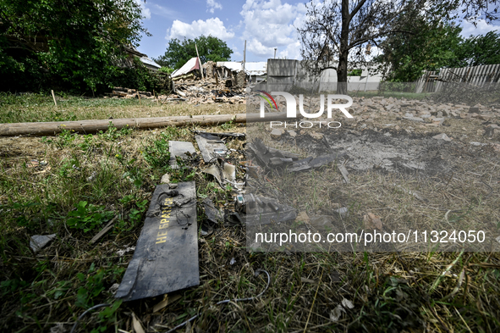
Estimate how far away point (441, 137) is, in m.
3.12
